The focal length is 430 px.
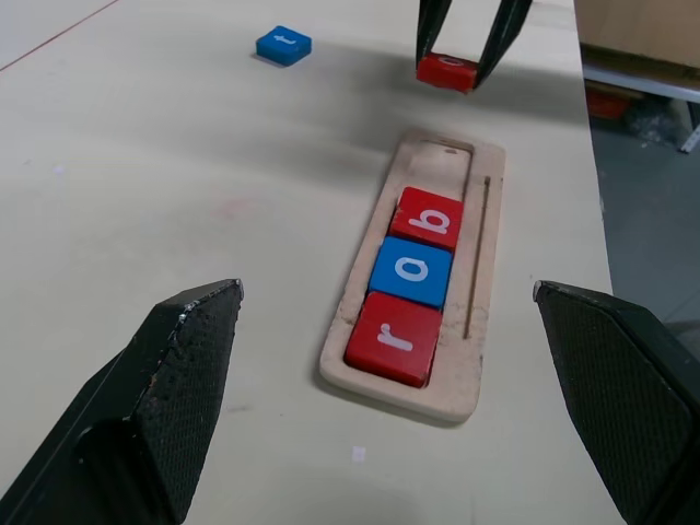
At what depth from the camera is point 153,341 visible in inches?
2.67

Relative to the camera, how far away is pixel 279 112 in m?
0.276

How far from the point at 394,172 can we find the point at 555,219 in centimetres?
9.1

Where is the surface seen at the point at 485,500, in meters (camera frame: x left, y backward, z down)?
(-0.045, -0.143, 0.079)

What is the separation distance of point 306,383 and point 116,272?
0.099 m

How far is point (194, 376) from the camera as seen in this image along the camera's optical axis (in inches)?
2.90

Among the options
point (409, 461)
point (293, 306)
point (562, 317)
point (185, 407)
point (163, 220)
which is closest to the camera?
point (185, 407)

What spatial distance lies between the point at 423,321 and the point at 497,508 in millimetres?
69

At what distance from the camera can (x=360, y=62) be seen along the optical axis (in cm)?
32.5

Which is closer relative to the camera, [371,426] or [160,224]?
[371,426]

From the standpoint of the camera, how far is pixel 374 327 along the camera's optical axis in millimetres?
170

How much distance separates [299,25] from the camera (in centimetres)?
35.7

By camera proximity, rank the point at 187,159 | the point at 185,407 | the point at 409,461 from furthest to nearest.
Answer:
the point at 187,159, the point at 409,461, the point at 185,407

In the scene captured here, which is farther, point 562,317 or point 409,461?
point 409,461

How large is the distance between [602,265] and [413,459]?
140 millimetres

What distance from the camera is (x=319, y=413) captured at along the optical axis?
0.157 m

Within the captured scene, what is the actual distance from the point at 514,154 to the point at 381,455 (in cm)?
20.2

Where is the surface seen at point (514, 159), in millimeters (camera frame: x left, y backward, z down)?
(-102, -265, -64)

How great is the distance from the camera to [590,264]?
21.5cm

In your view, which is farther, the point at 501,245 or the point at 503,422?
the point at 501,245

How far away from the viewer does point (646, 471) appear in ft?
0.211

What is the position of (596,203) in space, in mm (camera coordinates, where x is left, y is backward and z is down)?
(-142, -246, -34)
